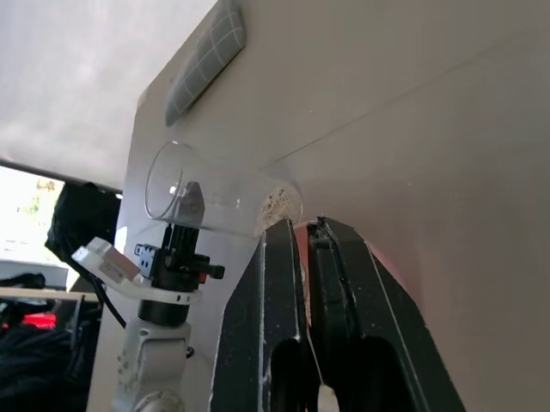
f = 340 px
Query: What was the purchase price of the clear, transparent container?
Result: The price of the container cannot be determined from the photo.
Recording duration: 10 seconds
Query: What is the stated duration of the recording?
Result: The stated duration of the recording is 10 seconds.
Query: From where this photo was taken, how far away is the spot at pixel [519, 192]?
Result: Around 0.181 m.
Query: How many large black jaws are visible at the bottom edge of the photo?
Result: There are two large black jaws at the bottom edge of the photo.
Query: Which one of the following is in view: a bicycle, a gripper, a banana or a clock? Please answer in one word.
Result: Gripper
